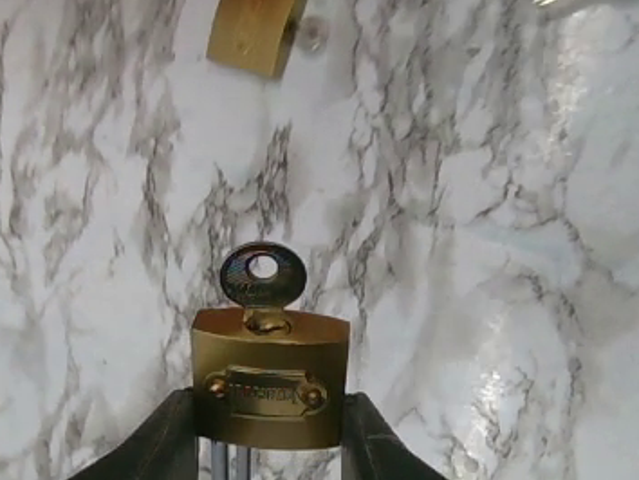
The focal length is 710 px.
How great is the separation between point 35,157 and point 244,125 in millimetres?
176

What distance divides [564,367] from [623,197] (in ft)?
0.316

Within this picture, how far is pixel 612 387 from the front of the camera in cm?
37.8

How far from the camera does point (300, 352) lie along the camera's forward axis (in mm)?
130

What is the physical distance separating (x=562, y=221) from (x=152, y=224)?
267 millimetres

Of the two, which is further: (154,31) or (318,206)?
(154,31)

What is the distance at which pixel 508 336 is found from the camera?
400 mm

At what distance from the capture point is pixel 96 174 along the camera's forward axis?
51.1cm

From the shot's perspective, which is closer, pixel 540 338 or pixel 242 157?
pixel 540 338

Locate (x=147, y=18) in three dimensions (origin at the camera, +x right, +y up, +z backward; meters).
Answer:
(-0.119, 0.151, -0.502)

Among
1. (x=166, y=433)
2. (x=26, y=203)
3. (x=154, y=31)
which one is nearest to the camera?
(x=166, y=433)

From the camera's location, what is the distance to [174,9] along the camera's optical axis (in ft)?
1.622

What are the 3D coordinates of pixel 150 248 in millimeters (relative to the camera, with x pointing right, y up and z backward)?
(-117, -6, -490)

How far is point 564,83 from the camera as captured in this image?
399 millimetres

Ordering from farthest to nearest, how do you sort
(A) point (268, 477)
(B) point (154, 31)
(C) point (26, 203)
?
(C) point (26, 203) → (B) point (154, 31) → (A) point (268, 477)

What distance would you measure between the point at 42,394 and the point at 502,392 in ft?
1.106

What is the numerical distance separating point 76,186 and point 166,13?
0.137 m

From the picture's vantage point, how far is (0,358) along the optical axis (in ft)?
1.755

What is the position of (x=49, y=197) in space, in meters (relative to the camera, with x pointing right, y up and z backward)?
(-0.200, 0.031, -0.525)

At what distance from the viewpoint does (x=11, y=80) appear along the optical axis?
0.545 m

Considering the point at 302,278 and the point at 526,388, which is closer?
the point at 302,278

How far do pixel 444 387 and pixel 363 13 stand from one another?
22.9 centimetres

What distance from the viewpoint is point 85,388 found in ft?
1.652
